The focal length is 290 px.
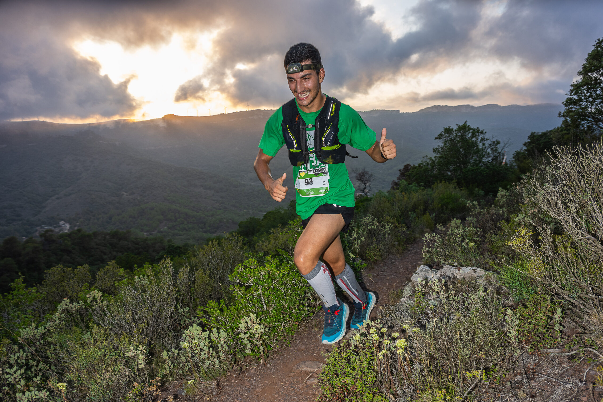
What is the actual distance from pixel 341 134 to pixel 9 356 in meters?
3.90

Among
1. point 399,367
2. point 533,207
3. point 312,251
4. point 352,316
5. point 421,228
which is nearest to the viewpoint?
point 399,367

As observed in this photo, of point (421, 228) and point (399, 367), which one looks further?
point (421, 228)

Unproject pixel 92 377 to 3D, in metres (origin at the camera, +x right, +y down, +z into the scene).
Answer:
(-1.70, 1.43, 2.36)

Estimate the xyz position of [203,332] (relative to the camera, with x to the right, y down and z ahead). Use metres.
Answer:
(-0.77, 1.03, 2.26)

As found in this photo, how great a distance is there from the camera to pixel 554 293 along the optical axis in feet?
6.53

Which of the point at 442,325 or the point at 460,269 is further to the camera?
the point at 460,269

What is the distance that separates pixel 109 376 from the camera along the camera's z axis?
2.23 meters

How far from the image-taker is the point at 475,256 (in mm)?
3539

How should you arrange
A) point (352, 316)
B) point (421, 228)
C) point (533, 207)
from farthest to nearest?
point (421, 228)
point (533, 207)
point (352, 316)

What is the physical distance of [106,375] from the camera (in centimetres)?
221

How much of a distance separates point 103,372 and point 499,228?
496 centimetres

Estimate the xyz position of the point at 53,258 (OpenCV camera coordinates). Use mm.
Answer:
(-25487, 5926, 29875)

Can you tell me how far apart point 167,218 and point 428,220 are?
82.5 metres

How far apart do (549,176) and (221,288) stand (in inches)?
171

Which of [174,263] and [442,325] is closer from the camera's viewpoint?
[442,325]

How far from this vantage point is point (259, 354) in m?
2.33

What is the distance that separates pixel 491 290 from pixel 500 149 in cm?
2868

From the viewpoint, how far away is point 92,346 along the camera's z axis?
244cm

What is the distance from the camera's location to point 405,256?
4.62 m

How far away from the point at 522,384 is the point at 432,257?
256 cm

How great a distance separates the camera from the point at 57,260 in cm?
2959

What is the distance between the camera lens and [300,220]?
142 inches
